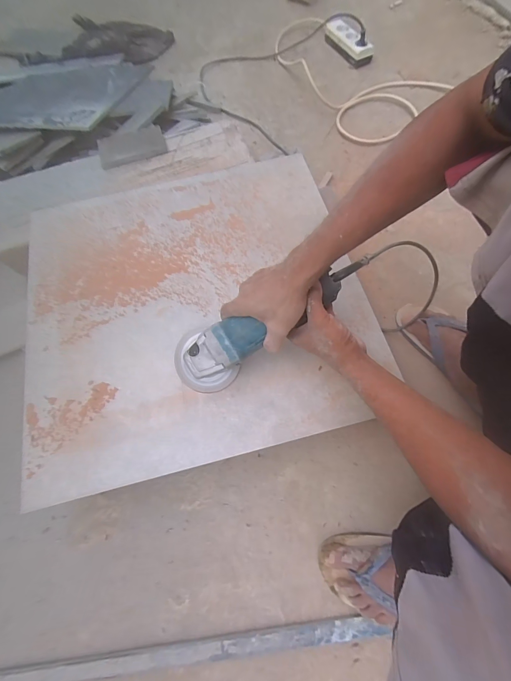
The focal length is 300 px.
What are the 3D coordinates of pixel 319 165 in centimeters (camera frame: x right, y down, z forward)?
(17.0, -46.1, 80.4)

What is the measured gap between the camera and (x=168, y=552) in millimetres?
507

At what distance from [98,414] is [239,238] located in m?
0.400

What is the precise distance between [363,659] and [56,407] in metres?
0.596

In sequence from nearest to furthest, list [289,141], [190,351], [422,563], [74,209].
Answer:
[422,563] < [190,351] < [74,209] < [289,141]

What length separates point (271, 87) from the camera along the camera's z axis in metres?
0.940

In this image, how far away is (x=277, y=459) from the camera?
21.68 inches

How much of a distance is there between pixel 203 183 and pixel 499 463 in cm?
66.6

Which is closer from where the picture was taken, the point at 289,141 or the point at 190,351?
the point at 190,351

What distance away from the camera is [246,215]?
616 millimetres

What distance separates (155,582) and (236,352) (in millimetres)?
406

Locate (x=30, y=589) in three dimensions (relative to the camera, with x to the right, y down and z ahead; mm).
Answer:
(-364, 403, 494)

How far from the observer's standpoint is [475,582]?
0.690ft

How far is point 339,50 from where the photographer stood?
920 millimetres

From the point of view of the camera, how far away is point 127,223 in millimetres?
619

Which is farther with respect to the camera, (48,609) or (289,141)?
(289,141)

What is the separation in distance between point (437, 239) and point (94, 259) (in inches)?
29.15

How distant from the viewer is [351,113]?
0.863 m

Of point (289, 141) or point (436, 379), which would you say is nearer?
point (436, 379)

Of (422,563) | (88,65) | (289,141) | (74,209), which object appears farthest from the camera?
(88,65)

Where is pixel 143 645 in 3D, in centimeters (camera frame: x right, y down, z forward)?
(-16.8, 45.9, 45.9)

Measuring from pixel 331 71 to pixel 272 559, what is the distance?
124.9cm

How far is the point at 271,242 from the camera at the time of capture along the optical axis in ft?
1.928
